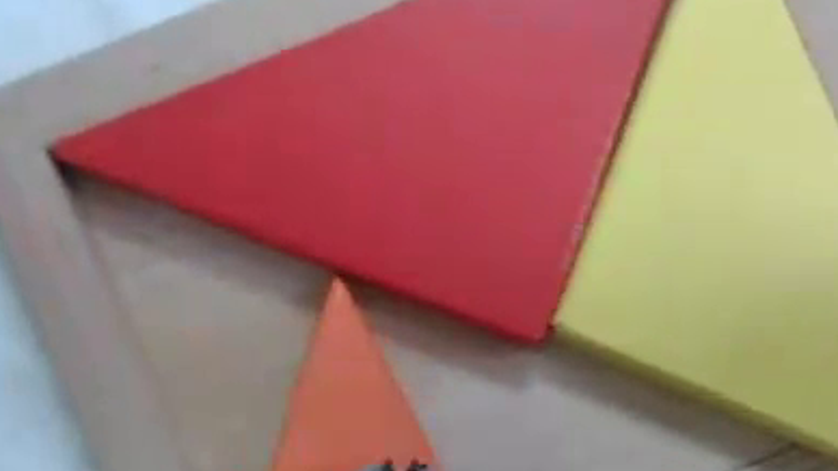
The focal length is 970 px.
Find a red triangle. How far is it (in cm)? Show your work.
Pixel: (422, 152)
Opposite edges: (375, 15), (502, 332)
Apparent size = sqrt((502 - 375)**2 + (332 - 15)**2) = 341 px
Actual size ~ 4.6 cm
Depth = focal length * actual size / apparent size = 970 * 4.6 / 341 = 13.1 cm
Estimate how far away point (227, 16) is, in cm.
13.3
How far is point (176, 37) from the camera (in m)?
0.132
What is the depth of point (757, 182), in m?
0.135
